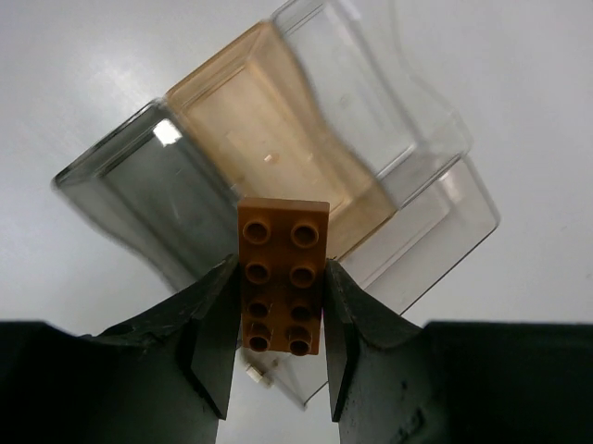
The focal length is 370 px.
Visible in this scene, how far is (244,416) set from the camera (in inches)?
13.42

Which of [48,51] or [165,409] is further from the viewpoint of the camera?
[48,51]

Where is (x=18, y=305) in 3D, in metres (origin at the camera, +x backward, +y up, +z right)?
(-0.270, -0.060, -0.208)

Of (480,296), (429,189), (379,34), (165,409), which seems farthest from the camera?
(480,296)

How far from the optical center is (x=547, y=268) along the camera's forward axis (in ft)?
1.360

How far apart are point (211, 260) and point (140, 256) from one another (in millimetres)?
56

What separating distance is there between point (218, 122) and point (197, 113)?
0.65 inches

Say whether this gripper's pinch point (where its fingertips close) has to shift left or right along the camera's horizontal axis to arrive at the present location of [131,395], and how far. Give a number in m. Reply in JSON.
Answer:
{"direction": "left", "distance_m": 0.019}

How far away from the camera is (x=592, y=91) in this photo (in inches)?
15.08

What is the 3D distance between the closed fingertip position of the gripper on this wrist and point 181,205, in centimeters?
16.6

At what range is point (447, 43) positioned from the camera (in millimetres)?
326

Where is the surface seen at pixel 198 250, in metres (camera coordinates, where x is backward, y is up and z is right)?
(-0.299, -0.020, -0.080)

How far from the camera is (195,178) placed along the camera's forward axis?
0.286 m

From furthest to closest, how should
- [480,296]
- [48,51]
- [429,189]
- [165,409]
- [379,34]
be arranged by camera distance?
[480,296] → [429,189] → [379,34] → [48,51] → [165,409]

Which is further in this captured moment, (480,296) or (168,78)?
(480,296)

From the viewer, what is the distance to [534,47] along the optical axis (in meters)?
0.352

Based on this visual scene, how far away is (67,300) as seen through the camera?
0.279 metres

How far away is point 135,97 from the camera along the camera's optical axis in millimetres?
265

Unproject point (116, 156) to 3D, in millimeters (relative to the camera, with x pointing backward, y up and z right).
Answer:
(-259, 49, -129)

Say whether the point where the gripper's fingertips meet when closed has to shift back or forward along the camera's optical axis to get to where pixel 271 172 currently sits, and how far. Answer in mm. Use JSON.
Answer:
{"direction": "forward", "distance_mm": 153}

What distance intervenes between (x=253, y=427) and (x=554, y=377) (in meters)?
0.369

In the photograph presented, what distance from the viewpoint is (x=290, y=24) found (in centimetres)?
28.5

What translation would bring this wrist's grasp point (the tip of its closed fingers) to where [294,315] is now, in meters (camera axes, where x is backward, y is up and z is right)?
(0.009, -0.018, 0.005)

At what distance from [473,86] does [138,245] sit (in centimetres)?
33.3

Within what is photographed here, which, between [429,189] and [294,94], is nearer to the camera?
[294,94]

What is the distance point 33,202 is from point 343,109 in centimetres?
24.9

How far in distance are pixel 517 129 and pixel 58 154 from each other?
41.2 centimetres
